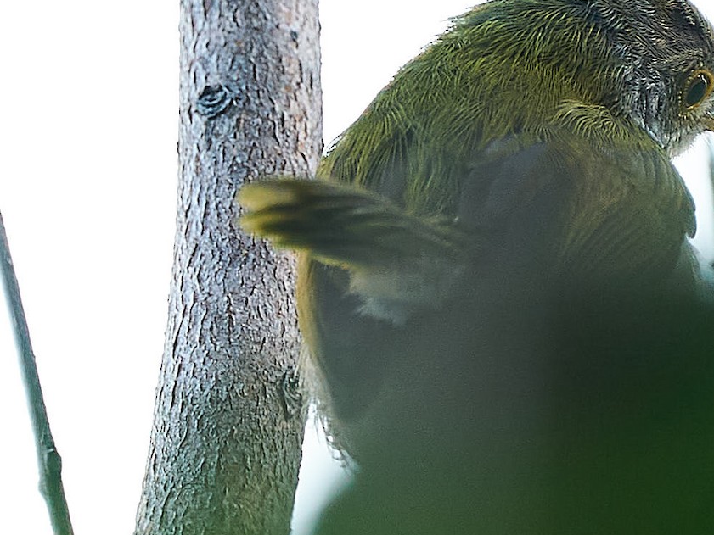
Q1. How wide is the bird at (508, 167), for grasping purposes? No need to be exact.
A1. 2 inches.

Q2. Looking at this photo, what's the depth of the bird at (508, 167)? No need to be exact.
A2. 11 inches.

